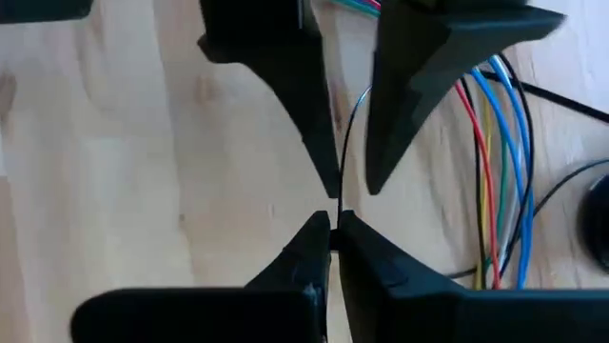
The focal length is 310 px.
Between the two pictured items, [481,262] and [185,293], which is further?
[481,262]

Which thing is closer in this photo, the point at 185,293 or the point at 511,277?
the point at 185,293

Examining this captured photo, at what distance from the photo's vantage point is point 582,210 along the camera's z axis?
0.180 meters

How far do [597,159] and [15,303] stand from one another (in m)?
0.330

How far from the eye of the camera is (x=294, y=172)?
0.551 feet

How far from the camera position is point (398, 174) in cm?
17.2

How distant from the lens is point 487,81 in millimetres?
175

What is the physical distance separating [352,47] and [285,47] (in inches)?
4.47

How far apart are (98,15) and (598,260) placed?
31.1 centimetres

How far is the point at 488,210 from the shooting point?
175mm

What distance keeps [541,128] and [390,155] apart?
136 millimetres

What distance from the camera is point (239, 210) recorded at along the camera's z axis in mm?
165

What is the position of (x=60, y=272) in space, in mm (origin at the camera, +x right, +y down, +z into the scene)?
(-126, 52, 157)

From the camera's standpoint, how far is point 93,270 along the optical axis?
0.521 feet

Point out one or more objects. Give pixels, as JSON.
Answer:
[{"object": "strand", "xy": [346, 134]}]

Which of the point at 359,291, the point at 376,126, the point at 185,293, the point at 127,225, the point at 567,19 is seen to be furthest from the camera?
the point at 567,19

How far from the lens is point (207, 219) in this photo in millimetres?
164

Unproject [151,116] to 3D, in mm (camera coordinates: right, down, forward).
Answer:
(-81, -30, 164)
